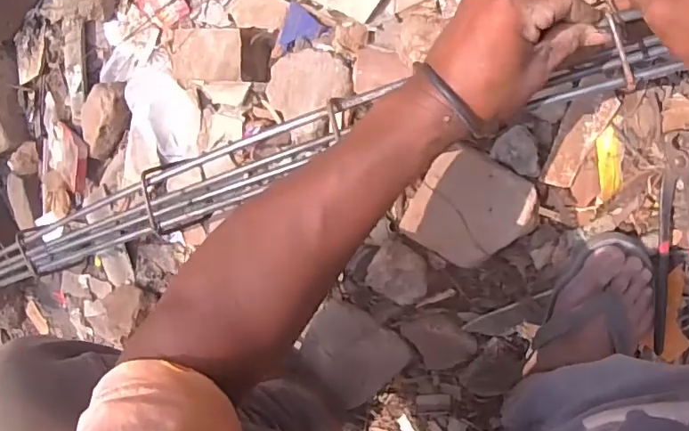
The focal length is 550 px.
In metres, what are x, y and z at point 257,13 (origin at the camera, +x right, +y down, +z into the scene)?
(-0.100, -0.210, 0.550)

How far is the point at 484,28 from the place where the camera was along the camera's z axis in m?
0.287

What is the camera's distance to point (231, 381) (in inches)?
11.45

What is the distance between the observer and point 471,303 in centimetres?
56.9

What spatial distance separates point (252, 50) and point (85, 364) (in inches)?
14.27

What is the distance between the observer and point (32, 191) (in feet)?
2.527

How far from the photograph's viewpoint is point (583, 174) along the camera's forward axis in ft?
1.571

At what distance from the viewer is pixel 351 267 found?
1.936ft

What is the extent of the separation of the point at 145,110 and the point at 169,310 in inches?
16.72

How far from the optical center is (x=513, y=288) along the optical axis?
0.544 m

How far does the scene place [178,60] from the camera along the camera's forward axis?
1.869ft

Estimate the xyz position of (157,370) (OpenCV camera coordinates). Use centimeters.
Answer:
(-10.0, 7.9, 26.6)

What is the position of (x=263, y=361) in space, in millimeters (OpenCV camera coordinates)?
(-48, 82, 302)

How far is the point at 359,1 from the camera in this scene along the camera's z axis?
0.497m
